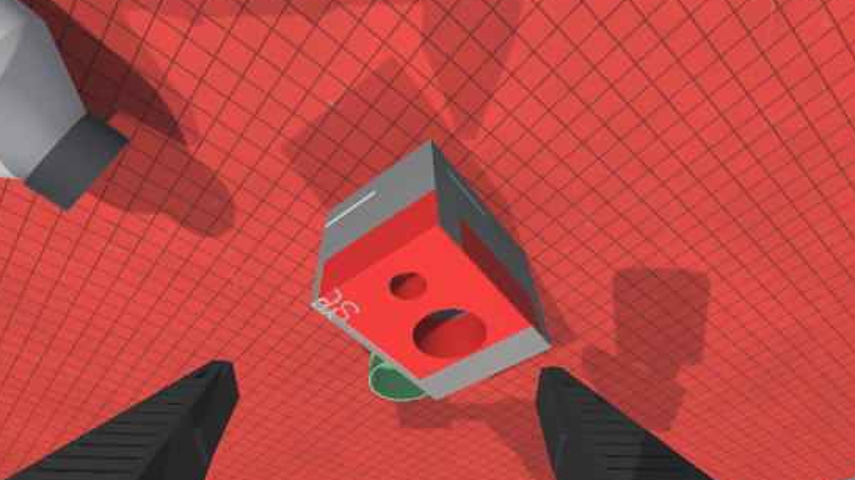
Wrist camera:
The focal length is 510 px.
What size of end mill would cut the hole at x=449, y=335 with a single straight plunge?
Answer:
1.0 inches
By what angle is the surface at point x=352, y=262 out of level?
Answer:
90°
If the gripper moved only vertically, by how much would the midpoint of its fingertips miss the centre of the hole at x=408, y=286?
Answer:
0.6 inches
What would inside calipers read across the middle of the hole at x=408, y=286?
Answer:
0.5 inches
